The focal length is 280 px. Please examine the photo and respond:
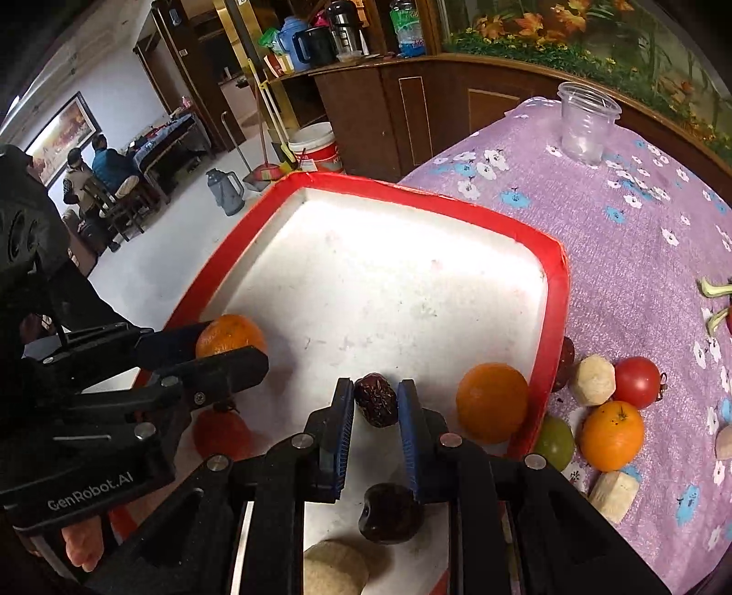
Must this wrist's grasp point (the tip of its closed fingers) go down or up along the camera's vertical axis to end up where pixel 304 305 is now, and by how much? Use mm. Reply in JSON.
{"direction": "up", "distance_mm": 42}

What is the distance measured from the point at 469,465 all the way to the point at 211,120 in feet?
12.000

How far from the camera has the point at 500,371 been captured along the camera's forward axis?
0.106m

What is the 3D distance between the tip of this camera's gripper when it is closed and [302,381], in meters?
0.043

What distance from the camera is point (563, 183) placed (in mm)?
204

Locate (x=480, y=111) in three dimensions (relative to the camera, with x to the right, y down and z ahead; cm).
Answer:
(45.1, -86.0, 90.4)

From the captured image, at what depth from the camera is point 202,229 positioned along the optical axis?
1.755 m

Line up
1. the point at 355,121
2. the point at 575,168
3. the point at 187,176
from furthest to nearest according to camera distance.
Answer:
the point at 187,176 > the point at 355,121 > the point at 575,168

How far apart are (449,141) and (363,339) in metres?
1.361

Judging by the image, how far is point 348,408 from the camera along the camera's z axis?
0.099 metres

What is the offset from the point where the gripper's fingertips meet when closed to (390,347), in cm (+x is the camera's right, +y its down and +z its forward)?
(0.8, -1.9, 1.8)

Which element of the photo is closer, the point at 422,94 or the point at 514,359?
the point at 514,359

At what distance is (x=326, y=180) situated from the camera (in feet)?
0.622

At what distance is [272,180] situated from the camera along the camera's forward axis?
5.896 feet

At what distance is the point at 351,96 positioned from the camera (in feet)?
3.368

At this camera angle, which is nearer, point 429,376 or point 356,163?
point 429,376

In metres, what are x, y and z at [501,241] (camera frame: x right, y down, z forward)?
(0.078, -0.044, 0.155)

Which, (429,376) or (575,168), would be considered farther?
(575,168)

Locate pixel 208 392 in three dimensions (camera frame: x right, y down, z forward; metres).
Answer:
(-0.064, 0.030, 0.093)

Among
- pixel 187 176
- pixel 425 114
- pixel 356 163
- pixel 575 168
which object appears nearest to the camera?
pixel 575 168

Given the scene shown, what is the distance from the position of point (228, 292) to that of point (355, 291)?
9.3 centimetres

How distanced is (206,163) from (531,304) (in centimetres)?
380.2

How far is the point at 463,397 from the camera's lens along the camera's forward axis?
10.9 cm

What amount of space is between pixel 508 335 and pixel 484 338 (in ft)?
0.047

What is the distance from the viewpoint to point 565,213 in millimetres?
185

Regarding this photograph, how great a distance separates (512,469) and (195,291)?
192mm

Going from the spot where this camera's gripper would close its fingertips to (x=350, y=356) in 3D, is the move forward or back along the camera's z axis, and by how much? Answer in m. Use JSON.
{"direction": "forward", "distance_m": 0.019}
